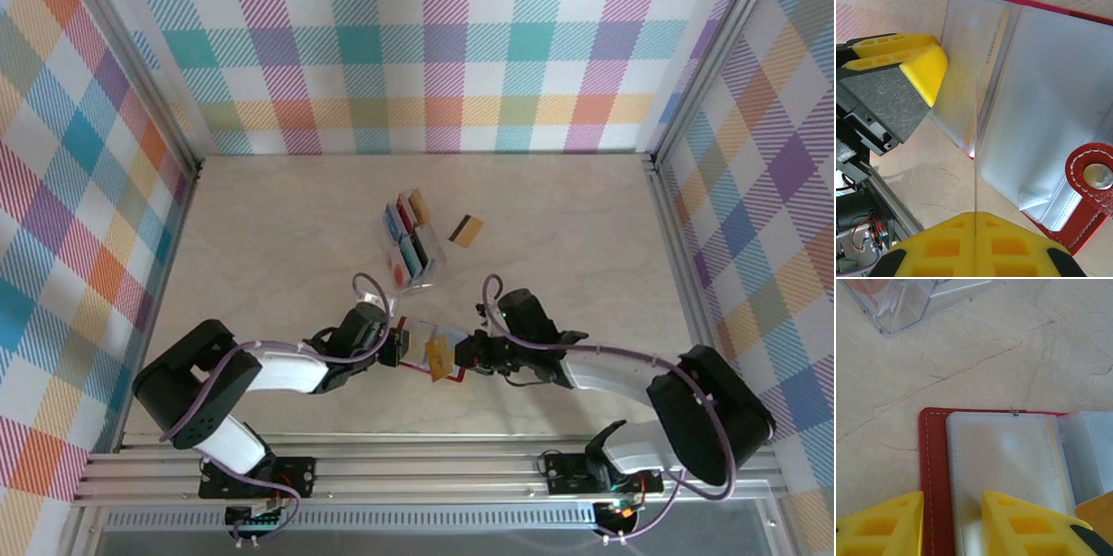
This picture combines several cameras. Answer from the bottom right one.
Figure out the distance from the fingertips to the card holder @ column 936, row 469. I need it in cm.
1.7 centimeters
